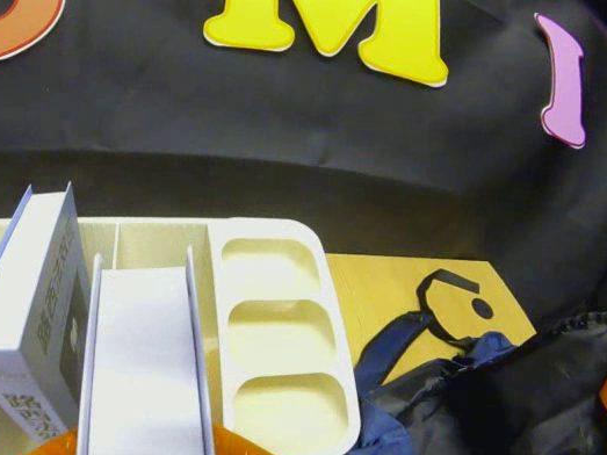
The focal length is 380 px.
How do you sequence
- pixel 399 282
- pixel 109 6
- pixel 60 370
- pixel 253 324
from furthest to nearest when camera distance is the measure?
pixel 399 282 > pixel 109 6 > pixel 253 324 > pixel 60 370

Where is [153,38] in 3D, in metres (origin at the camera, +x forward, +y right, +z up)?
(0.372, -0.151, 0.270)

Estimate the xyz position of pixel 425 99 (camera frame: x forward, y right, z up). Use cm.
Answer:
(50.5, 20.2, 21.4)

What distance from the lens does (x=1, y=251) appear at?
0.149 meters

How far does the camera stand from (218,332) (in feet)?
0.822

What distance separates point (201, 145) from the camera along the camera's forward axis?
1.514 feet

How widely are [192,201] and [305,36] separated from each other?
1.019 feet

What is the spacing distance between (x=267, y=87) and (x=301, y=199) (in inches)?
7.46

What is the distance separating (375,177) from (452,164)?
0.481ft

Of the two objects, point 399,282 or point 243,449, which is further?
point 399,282

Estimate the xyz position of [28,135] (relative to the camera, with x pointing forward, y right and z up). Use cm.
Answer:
(37.1, -34.1, 15.6)

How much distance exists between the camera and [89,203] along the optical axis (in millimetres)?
458

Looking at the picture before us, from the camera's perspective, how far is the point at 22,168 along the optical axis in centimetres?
38.9

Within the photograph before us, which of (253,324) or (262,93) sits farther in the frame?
(262,93)

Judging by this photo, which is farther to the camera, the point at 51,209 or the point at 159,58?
the point at 159,58

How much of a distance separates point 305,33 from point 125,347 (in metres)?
0.464

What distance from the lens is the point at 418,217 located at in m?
0.630

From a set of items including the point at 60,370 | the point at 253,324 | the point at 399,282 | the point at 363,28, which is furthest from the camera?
the point at 399,282

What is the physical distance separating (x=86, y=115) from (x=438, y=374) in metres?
0.574

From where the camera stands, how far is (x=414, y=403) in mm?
371

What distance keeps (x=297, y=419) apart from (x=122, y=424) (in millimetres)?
170

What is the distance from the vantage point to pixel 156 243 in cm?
30.8

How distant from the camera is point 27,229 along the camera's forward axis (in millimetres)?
172
